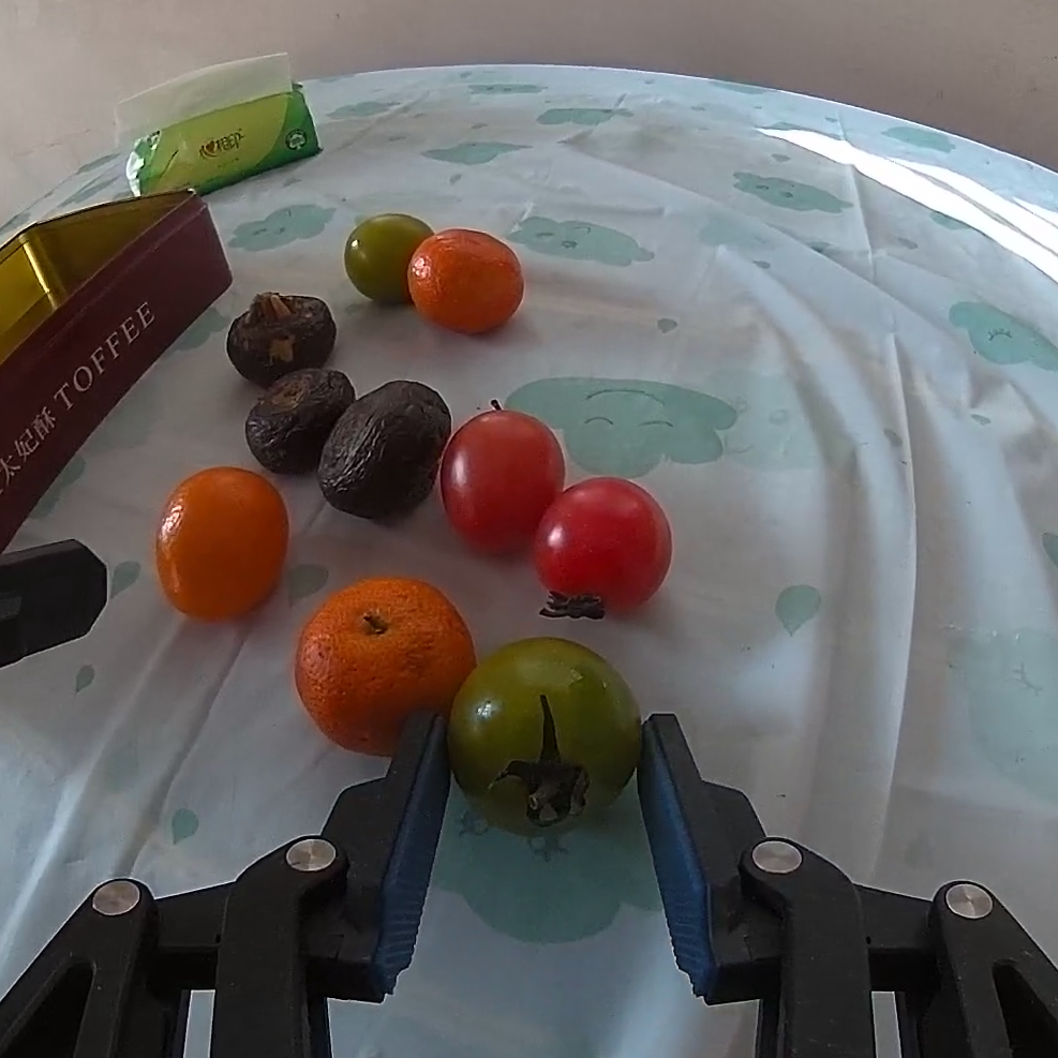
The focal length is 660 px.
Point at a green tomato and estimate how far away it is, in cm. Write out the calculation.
Position in the image: (546, 720)
Opposite edges: (453, 775), (630, 692)
Size in the image = sqrt((630 - 453)^2 + (775 - 692)^2) = 195 px
True size: about 3.4 cm
Depth = focal length * true size / size in the image = 660 * 3.4 / 195 = 11.5 cm
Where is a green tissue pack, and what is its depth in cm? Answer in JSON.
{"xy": [206, 130], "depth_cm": 33.3}
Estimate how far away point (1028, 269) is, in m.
0.259
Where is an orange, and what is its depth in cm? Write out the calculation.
Position in the image: (385, 653)
Opposite edges: (308, 712), (455, 609)
Size in the image = sqrt((455 - 308)^2 + (712 - 609)^2) = 179 px
True size: about 3.6 cm
Depth = focal length * true size / size in the image = 660 * 3.6 / 179 = 13.3 cm
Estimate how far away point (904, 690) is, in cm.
13.7
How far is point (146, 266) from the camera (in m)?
0.216
